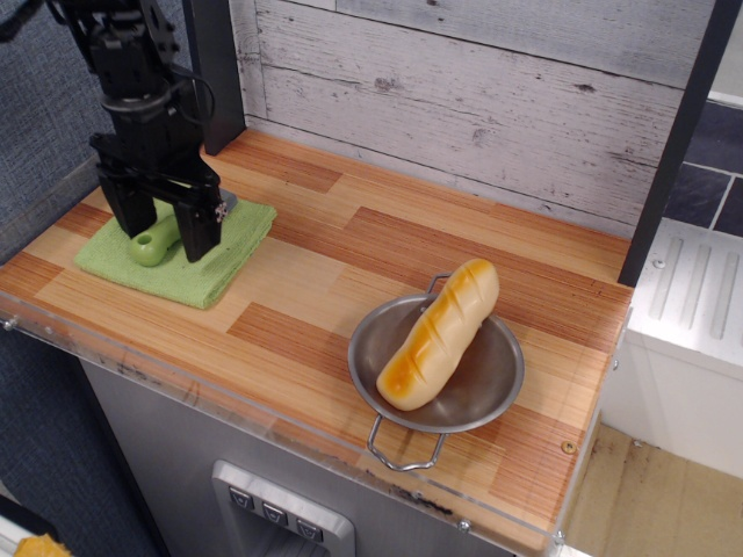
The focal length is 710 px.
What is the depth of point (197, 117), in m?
0.439
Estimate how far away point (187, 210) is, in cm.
42.4
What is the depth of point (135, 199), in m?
0.473
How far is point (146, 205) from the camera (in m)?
0.485
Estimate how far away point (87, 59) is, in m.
0.388
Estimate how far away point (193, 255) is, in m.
0.454
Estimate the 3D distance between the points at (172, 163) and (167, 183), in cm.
2.0
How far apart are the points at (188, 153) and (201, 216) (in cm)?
4.1
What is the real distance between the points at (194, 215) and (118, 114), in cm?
7.1
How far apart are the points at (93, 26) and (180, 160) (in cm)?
8.8
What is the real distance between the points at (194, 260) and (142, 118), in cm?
9.8
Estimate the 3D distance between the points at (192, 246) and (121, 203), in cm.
6.0
